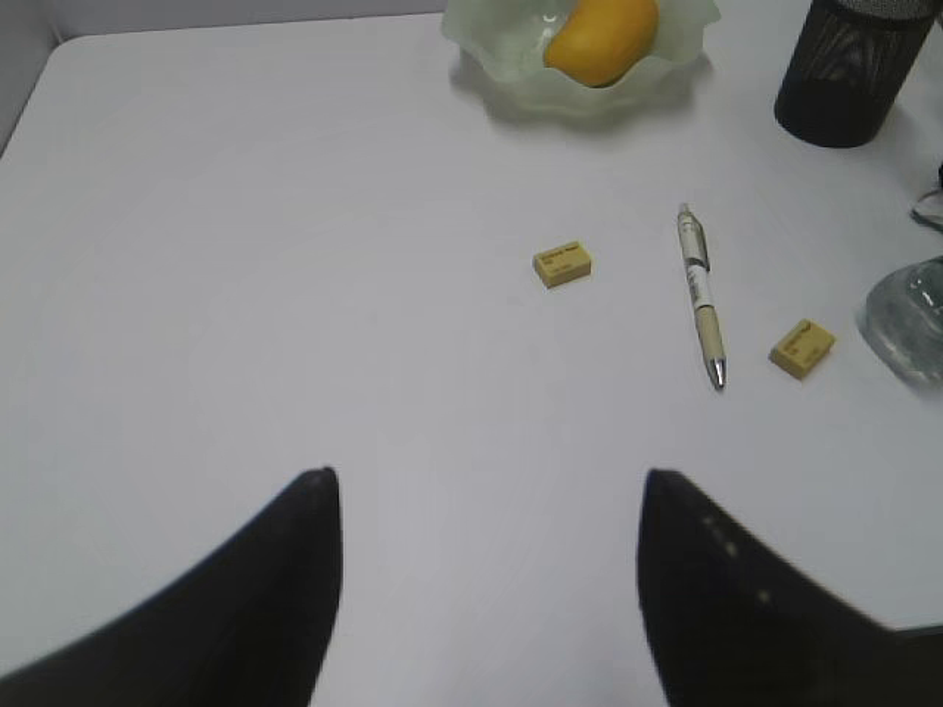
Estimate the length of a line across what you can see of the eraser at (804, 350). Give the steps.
Actual size ~ 2.1 cm
Endpoints: (788, 335), (817, 362)
Size in pixels = sqrt((817 - 788)**2 + (362 - 335)**2) = 40 px
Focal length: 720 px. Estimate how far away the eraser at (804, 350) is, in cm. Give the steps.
Distance from the camera = focal length * actual size / size in pixels = 720 * 2.1 / 40 = 37.8 cm
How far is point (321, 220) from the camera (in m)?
0.498
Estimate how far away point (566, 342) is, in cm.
42.8
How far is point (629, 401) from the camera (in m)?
0.402
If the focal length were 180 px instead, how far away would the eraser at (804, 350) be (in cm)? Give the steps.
Distance from the camera = focal length * actual size / size in pixels = 180 * 2.1 / 40 = 9.4 cm
